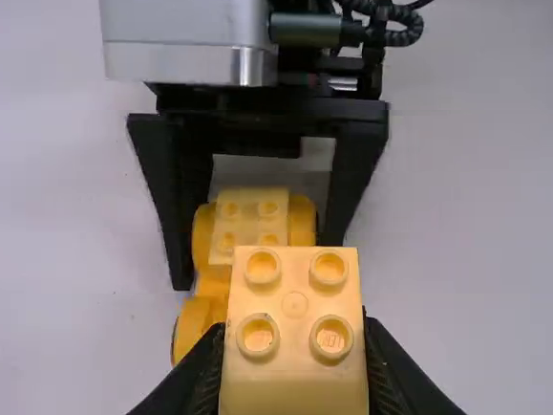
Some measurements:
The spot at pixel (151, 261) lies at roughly 0.200 meters from the camera.
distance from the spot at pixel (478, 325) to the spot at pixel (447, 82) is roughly 0.172 meters
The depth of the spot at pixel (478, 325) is 0.166 meters.
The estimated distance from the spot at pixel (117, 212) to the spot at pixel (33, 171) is 0.072 meters.
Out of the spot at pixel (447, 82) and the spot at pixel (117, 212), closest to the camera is the spot at pixel (117, 212).
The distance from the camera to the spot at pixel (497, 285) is 0.175 meters.
